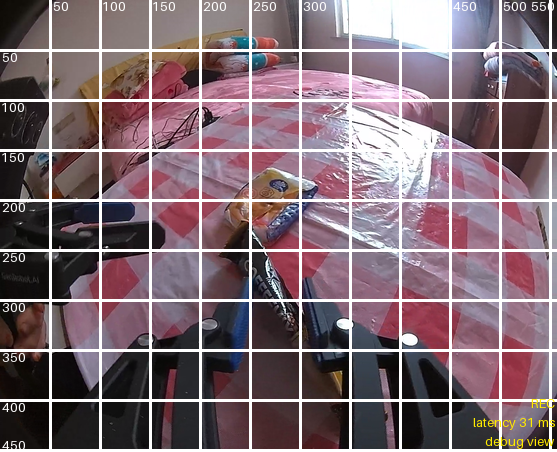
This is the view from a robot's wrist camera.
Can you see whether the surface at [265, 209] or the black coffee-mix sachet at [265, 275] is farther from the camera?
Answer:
surface at [265, 209]
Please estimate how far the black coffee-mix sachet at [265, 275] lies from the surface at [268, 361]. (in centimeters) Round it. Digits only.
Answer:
5
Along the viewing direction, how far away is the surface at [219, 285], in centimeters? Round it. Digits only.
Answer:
15
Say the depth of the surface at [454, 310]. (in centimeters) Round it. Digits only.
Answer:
11
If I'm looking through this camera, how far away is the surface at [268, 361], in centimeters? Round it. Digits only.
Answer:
11
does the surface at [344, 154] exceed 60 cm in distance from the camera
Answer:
No
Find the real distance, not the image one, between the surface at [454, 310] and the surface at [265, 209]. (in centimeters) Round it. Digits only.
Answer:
17
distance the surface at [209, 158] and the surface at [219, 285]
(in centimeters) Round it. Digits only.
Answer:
20
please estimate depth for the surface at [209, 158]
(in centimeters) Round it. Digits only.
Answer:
28
